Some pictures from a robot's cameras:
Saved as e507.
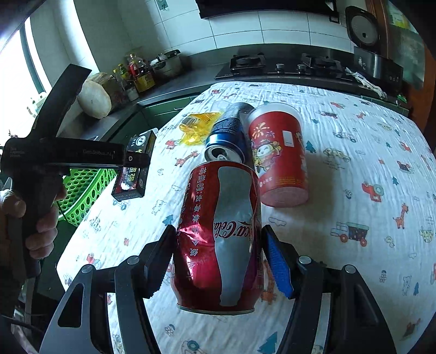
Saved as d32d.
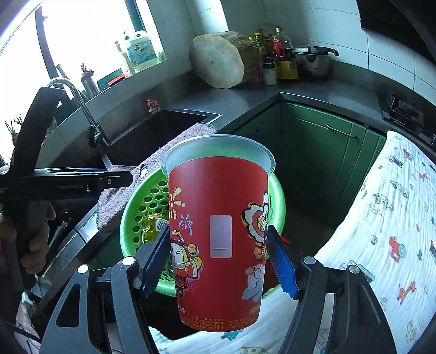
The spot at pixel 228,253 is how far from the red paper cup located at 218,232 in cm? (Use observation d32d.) In the real scene, the red paper cup located at 218,232 and the spot at pixel 228,253 are separated by 1.3 cm, point to point.
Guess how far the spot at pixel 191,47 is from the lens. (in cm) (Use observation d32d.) The camera's distance to the spot at pixel 191,47 comes out to 64.2 cm.
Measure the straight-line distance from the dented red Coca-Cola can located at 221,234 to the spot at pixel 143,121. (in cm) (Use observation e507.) As the crow flies, the dented red Coca-Cola can located at 221,234 to the spot at pixel 143,121 is 95.4 cm.
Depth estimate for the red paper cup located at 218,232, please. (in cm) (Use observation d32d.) The red paper cup located at 218,232 has a depth from the camera of 8.7 cm.
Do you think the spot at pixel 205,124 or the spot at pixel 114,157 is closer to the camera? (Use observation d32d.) Of the spot at pixel 114,157 and the spot at pixel 205,124, the one nearer the lens is the spot at pixel 205,124.
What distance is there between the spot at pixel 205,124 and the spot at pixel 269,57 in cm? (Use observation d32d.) The estimated distance from the spot at pixel 269,57 to the spot at pixel 205,124 is 49.5 cm.
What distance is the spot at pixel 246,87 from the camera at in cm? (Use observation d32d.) Relative to the camera, the spot at pixel 246,87 sits at a depth of 67.5 cm.
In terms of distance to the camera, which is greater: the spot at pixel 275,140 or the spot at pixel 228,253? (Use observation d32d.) For the spot at pixel 275,140 versus the spot at pixel 228,253, the deeper object is the spot at pixel 275,140.
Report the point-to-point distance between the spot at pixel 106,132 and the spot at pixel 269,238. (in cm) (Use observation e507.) Between the spot at pixel 106,132 and the spot at pixel 269,238, the distance is 79.1 cm.
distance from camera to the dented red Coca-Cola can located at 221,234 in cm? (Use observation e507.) Measured from the camera, the dented red Coca-Cola can located at 221,234 is 9.0 cm away.
